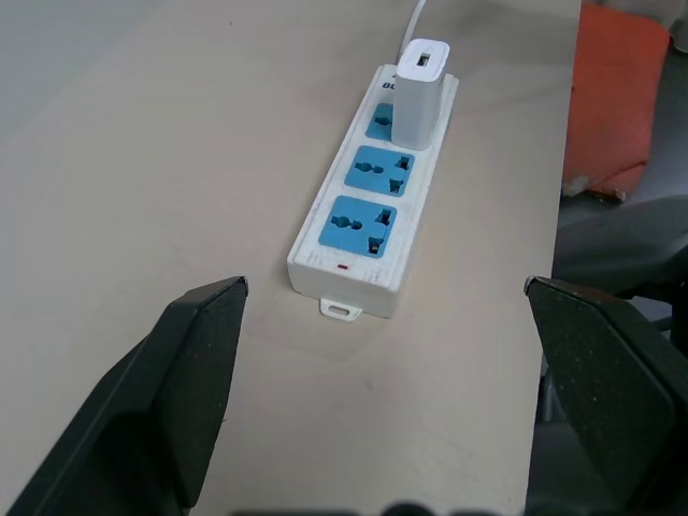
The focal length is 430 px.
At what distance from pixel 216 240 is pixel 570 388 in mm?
210

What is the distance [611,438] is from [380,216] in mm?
160

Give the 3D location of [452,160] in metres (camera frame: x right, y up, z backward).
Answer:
(0.071, 0.065, -0.283)

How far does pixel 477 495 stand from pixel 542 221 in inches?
6.12

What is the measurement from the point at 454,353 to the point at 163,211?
0.626 ft

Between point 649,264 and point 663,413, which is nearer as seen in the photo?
point 663,413

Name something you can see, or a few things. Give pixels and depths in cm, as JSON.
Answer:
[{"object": "charger", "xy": [420, 92], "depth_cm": 21.6}, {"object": "strip", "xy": [366, 205], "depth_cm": 22.2}]

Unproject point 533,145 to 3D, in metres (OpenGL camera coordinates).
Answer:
(0.128, 0.076, -0.288)

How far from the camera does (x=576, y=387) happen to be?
82mm

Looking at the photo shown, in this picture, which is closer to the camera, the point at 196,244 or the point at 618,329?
the point at 618,329

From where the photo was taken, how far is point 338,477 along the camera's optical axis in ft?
0.603

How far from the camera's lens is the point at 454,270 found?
23.8 cm

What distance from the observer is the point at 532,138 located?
0.291m

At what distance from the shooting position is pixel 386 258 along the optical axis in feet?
0.675

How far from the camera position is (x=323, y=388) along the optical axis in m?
0.205

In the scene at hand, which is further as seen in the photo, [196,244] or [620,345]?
[196,244]

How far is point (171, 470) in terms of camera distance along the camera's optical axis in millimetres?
65

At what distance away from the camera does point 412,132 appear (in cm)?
23.7
